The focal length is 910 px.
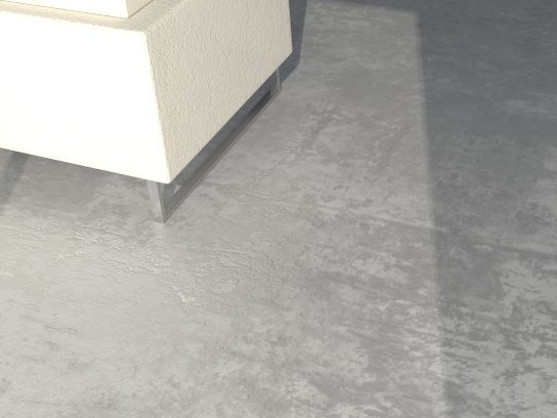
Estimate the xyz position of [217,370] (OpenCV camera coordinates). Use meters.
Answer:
(-0.14, 0.36, 2.08)

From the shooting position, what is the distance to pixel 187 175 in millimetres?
2714

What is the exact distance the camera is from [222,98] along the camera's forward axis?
2583 mm

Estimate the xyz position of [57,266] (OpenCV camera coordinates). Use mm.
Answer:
(-575, 150, 2416)

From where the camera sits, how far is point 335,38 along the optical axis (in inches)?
133

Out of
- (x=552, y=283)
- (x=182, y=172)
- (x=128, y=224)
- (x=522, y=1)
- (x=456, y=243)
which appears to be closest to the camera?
(x=552, y=283)

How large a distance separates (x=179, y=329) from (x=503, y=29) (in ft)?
6.07

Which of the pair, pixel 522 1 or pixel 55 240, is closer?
pixel 55 240

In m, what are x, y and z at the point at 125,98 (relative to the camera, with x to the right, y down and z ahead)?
(-0.38, -0.28, 2.30)

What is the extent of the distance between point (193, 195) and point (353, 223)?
486mm

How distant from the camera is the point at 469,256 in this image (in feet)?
7.61

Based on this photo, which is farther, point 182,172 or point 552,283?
point 182,172

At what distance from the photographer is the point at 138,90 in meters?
2.26

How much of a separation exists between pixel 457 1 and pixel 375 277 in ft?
5.57

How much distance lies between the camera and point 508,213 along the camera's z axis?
2.45 m

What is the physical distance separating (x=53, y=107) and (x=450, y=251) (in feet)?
3.63

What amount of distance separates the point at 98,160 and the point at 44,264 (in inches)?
12.1

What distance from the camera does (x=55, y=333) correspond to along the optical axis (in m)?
2.22

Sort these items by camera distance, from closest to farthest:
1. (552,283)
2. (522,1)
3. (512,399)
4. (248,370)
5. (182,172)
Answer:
(512,399) → (248,370) → (552,283) → (182,172) → (522,1)

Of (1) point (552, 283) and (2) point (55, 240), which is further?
(2) point (55, 240)

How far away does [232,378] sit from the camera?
6.74ft

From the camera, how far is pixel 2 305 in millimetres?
2311

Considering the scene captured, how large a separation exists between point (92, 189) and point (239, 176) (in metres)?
0.43
